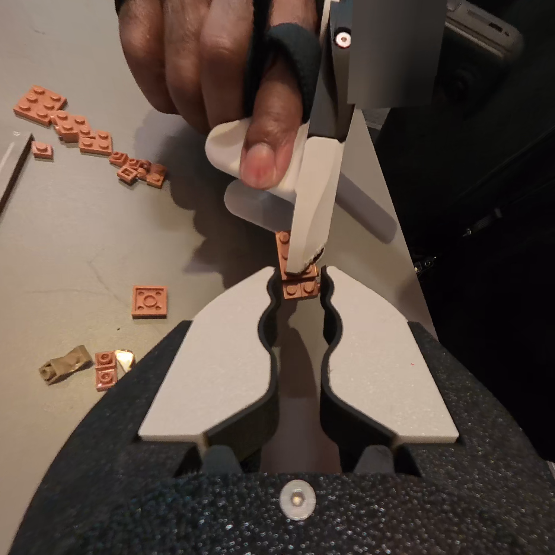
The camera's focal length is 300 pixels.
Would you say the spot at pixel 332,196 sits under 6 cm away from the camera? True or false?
false
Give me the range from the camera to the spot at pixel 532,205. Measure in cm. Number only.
19.1
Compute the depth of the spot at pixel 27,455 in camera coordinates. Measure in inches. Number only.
4.8
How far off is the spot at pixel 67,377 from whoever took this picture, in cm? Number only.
13.7
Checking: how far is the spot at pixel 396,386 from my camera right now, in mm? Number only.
69
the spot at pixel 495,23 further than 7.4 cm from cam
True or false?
true
